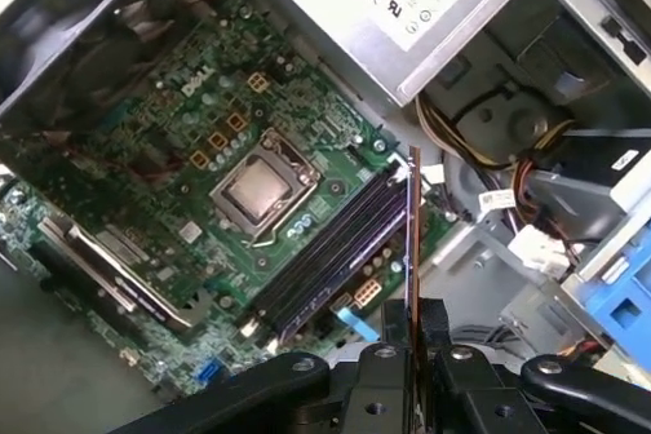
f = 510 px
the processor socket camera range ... 35.9 centimeters
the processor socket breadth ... 6.7 centimeters
